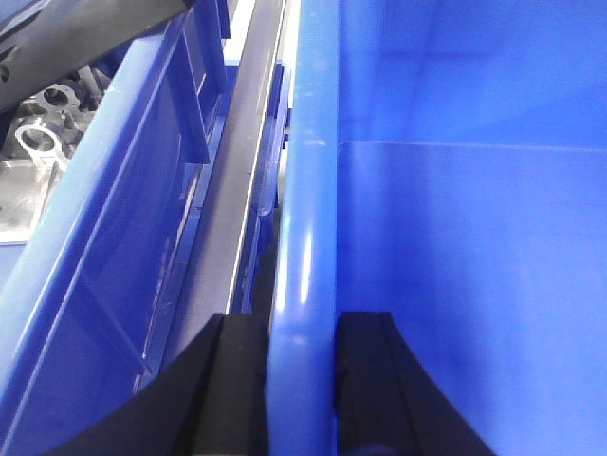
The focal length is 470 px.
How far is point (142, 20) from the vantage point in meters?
0.246

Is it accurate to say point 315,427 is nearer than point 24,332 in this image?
Yes

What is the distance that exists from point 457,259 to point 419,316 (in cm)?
4.8

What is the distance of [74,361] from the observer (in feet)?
0.602

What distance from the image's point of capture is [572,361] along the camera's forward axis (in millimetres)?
269

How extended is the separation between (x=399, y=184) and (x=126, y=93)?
18.9 centimetres

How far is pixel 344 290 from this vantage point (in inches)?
11.61

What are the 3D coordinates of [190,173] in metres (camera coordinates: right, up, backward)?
(-0.082, 0.027, -0.371)

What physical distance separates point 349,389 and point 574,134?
311 mm

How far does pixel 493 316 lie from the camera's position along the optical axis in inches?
11.02

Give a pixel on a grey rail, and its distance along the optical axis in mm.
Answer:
(232, 199), 375 mm

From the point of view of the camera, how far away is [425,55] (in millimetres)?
274

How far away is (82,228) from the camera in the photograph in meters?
0.172

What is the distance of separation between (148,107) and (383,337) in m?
0.178

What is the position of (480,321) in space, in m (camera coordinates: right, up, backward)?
(0.110, -0.067, -0.277)

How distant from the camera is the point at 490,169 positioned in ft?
1.078

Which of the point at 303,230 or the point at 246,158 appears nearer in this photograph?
the point at 303,230

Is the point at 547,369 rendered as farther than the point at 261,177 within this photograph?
No
